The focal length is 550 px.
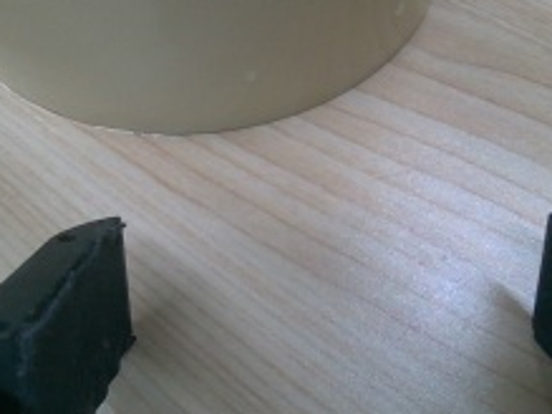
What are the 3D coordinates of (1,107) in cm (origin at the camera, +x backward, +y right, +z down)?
(-12.9, -6.4, -2.3)

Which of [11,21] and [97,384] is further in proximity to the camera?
[11,21]

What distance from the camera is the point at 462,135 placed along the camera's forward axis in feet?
0.40

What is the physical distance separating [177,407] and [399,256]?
1.98 inches

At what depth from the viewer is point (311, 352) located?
100 mm

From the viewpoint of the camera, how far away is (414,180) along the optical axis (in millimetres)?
117

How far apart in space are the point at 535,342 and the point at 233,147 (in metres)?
0.07

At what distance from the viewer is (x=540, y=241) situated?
109 mm

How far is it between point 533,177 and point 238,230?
2.52 inches

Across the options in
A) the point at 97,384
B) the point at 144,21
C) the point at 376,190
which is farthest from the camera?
the point at 376,190

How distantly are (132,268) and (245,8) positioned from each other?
54 mm

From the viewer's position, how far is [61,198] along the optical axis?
0.383ft

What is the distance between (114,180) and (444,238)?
7.0 centimetres

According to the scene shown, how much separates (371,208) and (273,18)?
42 mm

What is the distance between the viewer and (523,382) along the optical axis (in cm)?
9.6

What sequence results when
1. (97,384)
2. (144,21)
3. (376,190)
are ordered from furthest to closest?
(376,190) > (144,21) > (97,384)

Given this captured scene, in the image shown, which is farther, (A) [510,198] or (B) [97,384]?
(A) [510,198]

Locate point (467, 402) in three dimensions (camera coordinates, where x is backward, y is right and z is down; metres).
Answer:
(-0.095, 0.033, 0.034)

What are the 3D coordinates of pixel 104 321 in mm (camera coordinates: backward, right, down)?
(-74, -23, 15)

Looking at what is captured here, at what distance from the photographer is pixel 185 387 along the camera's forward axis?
0.318 feet

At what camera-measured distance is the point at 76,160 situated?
121mm

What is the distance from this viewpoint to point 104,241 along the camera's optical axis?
7.3 centimetres

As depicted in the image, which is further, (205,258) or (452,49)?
(452,49)
